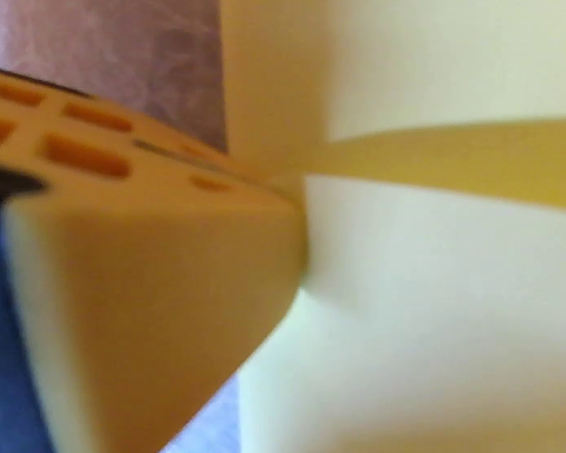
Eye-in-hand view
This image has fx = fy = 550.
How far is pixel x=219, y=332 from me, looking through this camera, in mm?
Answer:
60 mm.
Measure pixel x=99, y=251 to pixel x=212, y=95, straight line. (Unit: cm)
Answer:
4.5 cm.
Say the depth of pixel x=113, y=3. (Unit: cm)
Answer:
9.4 cm.
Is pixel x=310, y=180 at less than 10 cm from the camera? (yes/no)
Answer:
Yes.
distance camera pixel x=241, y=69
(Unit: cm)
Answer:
7.7 cm.
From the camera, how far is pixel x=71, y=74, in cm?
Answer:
10.7 cm.
